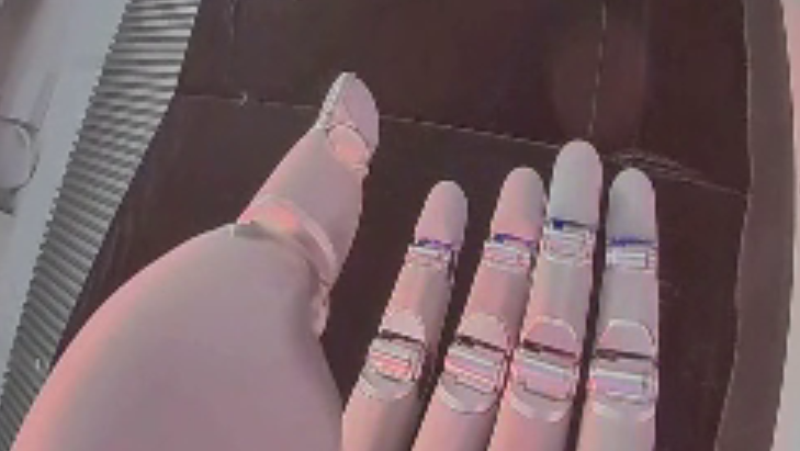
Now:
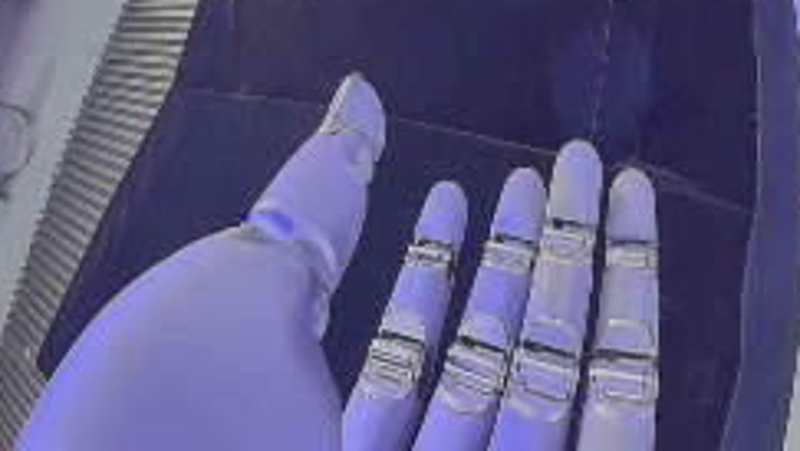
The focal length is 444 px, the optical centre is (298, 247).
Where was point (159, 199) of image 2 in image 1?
[165, 207]
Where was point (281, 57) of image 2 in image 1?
[282, 62]
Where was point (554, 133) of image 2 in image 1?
[553, 130]
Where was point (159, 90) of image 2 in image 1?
[162, 99]
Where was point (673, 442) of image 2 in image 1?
[678, 425]
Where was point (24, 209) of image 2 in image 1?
[30, 222]
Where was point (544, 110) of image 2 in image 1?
[543, 107]
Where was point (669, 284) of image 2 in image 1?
[669, 269]
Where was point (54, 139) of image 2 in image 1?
[57, 152]
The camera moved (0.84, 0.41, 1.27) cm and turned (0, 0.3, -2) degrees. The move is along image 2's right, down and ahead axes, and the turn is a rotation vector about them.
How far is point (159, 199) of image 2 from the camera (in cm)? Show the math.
In image 1: (165, 207)
Lens distortion: too large to triangulate
Depth by eye ≈ 103.9 cm
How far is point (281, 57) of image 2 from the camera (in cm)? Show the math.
In image 1: (282, 62)
Lens distortion: too large to triangulate
Depth by eye ≈ 96.5 cm
